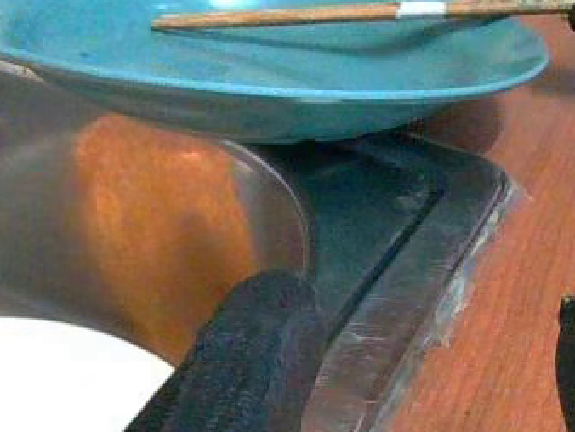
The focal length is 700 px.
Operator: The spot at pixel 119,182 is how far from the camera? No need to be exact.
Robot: ~315 millimeters
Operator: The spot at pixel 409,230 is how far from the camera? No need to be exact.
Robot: ~215 millimeters
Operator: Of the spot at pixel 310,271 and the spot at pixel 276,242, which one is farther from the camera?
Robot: the spot at pixel 276,242
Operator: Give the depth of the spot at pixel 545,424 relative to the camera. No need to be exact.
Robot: ~156 millimeters
